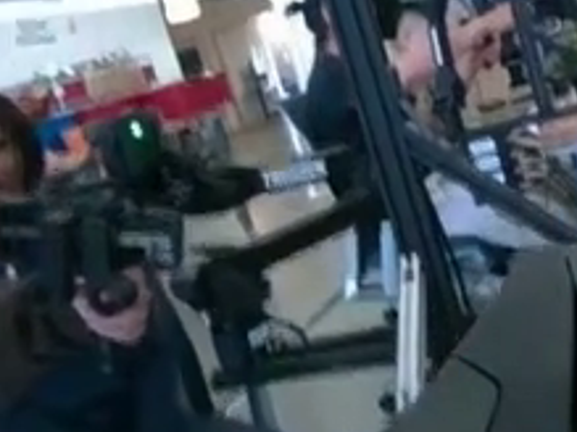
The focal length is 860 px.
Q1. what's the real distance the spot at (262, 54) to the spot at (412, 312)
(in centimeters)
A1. Estimated: 384.7 cm.

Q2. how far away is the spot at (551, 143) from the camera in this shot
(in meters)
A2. Around 2.019 m.

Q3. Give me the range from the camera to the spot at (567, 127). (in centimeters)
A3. Depth: 204.0 cm.

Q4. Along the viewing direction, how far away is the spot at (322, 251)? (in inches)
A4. About 42.2 in.

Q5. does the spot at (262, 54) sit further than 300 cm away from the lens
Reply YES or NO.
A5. YES

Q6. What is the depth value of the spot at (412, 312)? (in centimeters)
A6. The spot at (412, 312) sits about 82.5 cm away.

